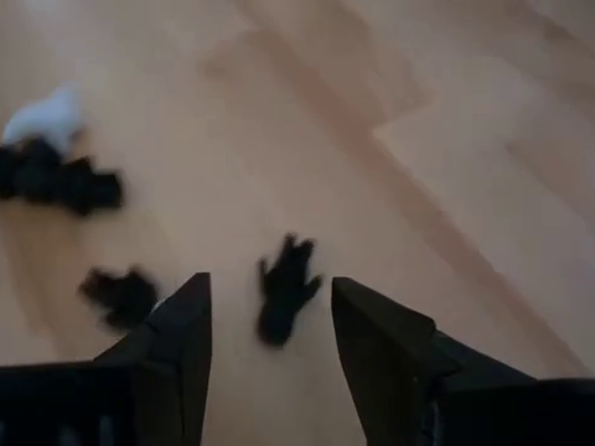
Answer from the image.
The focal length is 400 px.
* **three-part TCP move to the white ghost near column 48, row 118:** 9 centimetres to the left, 4 centimetres up, 6 centimetres forward.
